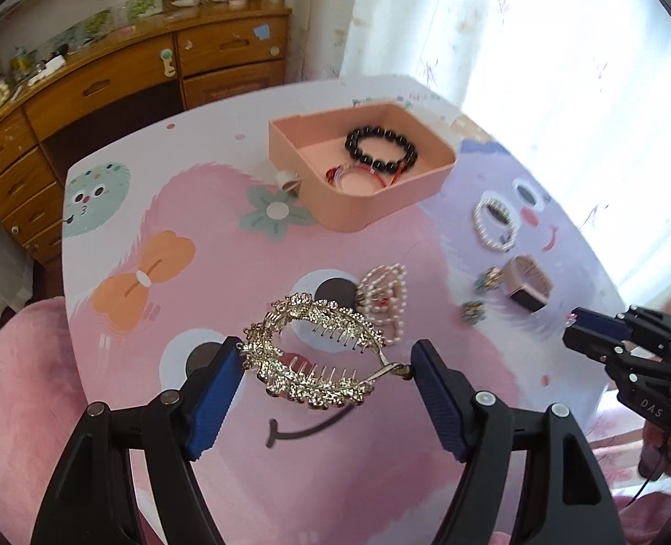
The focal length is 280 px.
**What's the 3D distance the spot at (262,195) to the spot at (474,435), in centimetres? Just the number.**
26.1

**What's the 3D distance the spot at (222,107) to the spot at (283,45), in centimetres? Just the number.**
56.3

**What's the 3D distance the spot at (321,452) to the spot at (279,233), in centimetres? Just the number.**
18.5

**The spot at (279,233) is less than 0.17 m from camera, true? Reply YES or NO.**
NO

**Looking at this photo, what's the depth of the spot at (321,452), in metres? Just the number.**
0.169

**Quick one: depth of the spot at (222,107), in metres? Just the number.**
0.333

